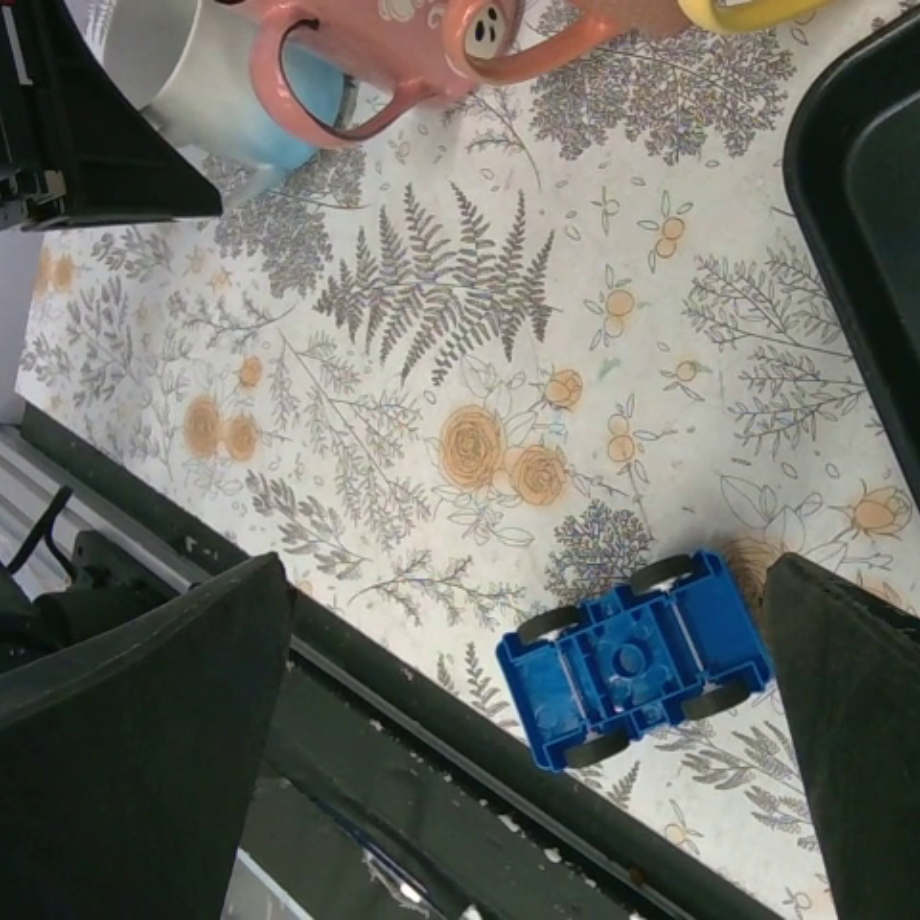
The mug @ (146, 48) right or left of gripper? left
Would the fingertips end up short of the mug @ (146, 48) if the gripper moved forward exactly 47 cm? No.
